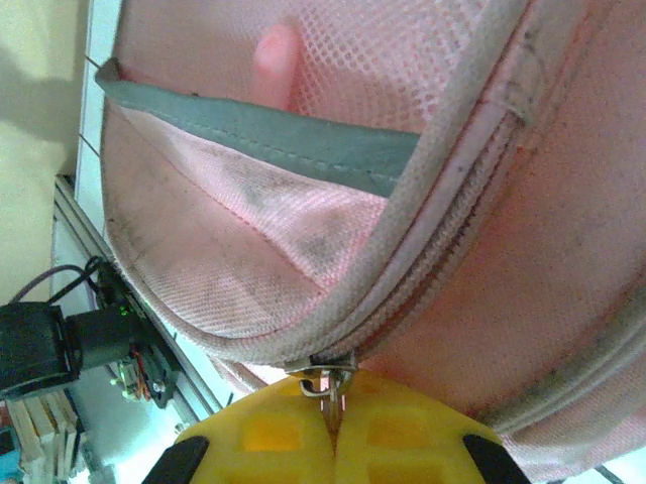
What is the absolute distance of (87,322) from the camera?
42.1cm

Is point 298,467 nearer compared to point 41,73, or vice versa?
point 298,467

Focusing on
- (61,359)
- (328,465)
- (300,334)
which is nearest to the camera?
(328,465)

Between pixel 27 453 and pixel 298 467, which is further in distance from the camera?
pixel 27 453

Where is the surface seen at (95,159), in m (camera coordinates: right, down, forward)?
(-0.288, -0.110, 0.501)

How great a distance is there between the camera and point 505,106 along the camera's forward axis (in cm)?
6.6

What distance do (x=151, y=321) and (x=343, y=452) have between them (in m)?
0.434

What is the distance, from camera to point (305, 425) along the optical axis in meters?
0.067

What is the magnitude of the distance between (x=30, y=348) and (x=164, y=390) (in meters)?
0.130

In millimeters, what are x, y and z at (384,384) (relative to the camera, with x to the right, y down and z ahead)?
(12, 28, 80)

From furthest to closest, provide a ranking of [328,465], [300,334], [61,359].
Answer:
[61,359] > [300,334] > [328,465]

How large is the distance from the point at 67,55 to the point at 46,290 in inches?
15.67

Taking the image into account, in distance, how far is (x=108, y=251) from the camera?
50.3 cm

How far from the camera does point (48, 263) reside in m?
0.686

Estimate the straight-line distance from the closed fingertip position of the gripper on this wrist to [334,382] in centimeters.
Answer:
1.5

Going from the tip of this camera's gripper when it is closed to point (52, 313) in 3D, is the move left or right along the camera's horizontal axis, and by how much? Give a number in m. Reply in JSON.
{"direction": "left", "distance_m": 0.271}

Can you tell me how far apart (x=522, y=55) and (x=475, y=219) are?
28 mm

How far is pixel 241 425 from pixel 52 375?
15.65 inches

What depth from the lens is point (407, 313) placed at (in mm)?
78

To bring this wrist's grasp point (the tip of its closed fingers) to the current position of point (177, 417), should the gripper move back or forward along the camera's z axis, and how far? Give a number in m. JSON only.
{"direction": "forward", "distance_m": 0.329}

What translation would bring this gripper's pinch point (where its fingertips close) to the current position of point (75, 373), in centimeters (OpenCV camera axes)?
(-24.8, 9.2, 30.0)

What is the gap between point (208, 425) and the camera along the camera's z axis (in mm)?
67

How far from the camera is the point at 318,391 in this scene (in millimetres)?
78

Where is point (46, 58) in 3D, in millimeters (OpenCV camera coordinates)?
(-366, -249, 524)

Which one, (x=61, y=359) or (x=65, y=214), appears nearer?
(x=61, y=359)

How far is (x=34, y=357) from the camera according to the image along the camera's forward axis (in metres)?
0.364

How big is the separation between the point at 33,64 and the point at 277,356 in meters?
0.629
